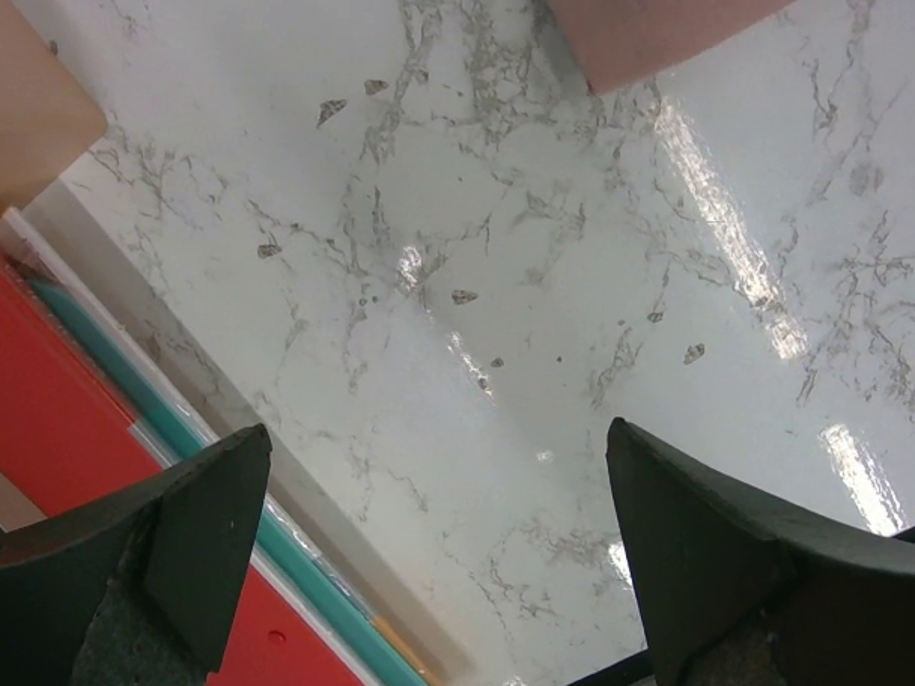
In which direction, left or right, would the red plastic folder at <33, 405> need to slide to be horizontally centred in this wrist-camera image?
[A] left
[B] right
B
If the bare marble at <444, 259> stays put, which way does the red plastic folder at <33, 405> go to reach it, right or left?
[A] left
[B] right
B
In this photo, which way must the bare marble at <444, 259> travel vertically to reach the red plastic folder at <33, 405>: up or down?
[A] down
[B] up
A
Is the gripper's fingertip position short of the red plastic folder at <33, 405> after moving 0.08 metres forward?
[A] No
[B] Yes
A
